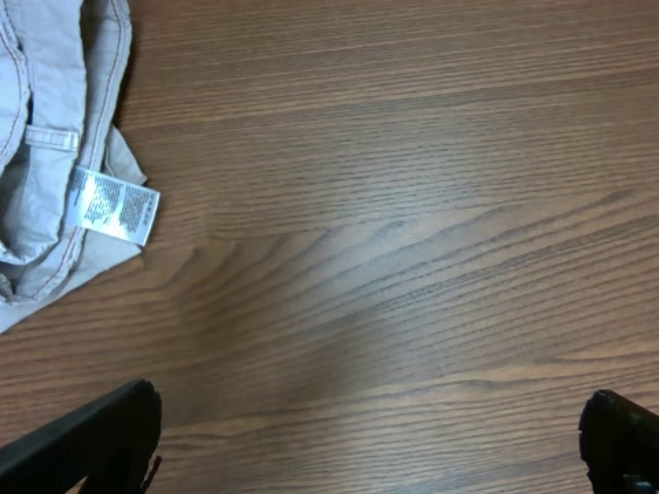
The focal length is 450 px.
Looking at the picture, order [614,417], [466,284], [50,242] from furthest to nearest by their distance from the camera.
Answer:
[466,284] > [50,242] > [614,417]

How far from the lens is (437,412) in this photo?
1.051 ft

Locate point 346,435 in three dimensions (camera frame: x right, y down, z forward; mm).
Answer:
(13, 135, 319)

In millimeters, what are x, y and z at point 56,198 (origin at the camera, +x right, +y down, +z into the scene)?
(-168, -30, 293)

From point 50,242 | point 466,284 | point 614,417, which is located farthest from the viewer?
point 466,284

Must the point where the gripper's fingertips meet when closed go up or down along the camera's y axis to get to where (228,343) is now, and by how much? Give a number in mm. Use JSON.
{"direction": "down", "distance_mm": 34}

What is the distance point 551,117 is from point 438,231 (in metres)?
0.129

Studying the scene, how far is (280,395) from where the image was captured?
1.051ft

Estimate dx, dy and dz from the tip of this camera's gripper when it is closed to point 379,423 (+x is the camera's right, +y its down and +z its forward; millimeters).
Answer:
(28, 94, 225)

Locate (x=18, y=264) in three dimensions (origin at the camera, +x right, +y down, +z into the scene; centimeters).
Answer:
(-18.3, 1.0, 28.1)

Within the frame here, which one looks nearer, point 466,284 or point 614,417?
point 614,417

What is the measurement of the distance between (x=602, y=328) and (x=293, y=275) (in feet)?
0.789

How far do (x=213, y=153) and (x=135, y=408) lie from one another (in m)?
0.263

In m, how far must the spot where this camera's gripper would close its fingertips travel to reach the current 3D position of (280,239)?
0.239

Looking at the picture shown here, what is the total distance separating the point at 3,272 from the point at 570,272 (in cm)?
38.5

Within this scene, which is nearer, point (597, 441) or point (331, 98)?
point (597, 441)

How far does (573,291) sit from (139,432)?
32.5 centimetres

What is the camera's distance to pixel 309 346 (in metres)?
0.322

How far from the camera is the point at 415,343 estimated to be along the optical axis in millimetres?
323

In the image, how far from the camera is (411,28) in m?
0.337

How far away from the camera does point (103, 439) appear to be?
8.1 cm

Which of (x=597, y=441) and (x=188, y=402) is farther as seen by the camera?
(x=188, y=402)

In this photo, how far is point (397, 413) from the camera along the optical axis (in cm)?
32.0

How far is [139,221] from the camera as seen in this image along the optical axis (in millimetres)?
299

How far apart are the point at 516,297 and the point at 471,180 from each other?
95 millimetres

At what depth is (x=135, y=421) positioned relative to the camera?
9.1 cm

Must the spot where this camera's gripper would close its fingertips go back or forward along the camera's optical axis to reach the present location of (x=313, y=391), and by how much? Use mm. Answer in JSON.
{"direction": "forward", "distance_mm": 226}
